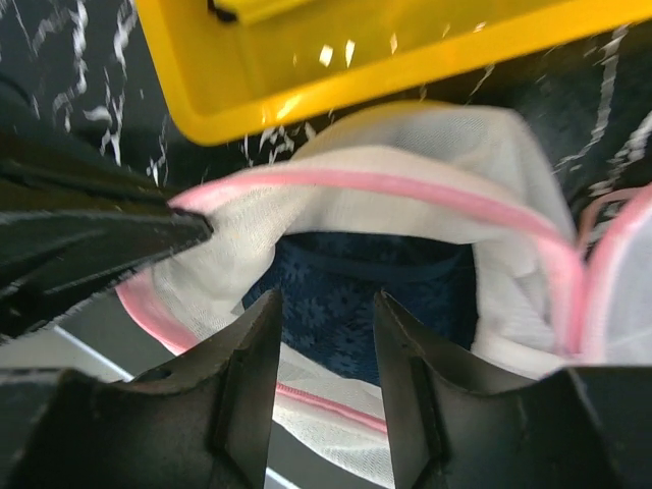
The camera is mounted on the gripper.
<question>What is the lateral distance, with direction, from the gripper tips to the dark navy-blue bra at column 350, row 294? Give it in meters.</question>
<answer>Right 0.011 meters.</answer>
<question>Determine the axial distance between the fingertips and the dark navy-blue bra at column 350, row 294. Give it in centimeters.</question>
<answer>Around 1.3 centimeters.</answer>
